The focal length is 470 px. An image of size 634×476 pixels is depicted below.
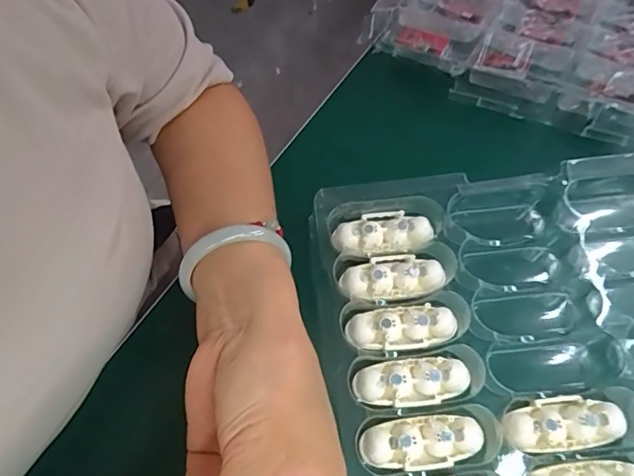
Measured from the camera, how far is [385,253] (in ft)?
0.974

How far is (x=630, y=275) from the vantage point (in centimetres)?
28.9

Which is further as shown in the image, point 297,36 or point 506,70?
point 297,36

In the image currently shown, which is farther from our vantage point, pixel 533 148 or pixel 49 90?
pixel 533 148

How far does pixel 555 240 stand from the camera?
0.306 meters

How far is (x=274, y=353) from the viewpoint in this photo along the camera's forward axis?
19.6 centimetres

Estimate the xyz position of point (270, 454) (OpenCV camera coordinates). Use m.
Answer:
(-0.017, 0.079, 0.171)

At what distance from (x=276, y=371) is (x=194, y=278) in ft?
0.242

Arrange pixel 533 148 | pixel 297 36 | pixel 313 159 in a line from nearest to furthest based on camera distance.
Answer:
pixel 533 148 < pixel 313 159 < pixel 297 36

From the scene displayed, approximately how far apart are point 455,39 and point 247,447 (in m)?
0.304

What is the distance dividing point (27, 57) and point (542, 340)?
1.049ft

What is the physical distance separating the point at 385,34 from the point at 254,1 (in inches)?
59.02

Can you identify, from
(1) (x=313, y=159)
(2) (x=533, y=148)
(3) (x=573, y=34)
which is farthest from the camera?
(1) (x=313, y=159)

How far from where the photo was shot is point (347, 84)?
44.4 centimetres

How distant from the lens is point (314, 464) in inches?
7.36

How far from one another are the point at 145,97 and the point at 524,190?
251mm

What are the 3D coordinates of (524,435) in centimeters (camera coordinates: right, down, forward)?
(10.8, 10.2, 24.2)

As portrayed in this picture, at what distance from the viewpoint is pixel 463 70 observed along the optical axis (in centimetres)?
35.3

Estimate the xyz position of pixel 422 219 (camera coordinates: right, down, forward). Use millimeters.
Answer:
(68, -12, 300)

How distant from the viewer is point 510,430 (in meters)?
0.245

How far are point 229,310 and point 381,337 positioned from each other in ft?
0.320

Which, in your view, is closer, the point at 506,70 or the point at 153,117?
the point at 153,117

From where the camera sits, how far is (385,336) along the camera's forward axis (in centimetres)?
27.0
